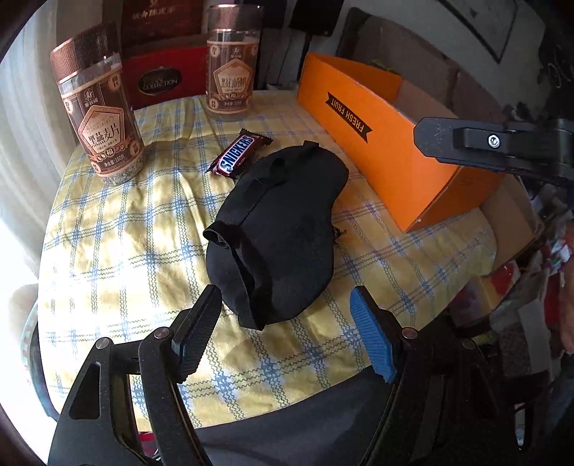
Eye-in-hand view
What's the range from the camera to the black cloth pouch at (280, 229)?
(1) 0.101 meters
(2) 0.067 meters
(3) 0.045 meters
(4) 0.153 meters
(4) 0.153 meters
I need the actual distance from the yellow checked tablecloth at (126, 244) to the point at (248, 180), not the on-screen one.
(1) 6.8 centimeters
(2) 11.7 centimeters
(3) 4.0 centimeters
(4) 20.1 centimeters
(2) 11.7 centimeters
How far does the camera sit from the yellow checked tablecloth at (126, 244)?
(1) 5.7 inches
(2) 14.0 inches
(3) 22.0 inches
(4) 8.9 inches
(1) 5.7 inches
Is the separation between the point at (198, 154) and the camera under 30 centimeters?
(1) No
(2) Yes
(2) Yes
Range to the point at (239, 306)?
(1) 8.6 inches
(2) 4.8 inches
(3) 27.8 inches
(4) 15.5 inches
(2) 4.8 inches
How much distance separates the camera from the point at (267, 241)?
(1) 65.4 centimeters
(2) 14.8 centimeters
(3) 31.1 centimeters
(2) 14.8 centimeters
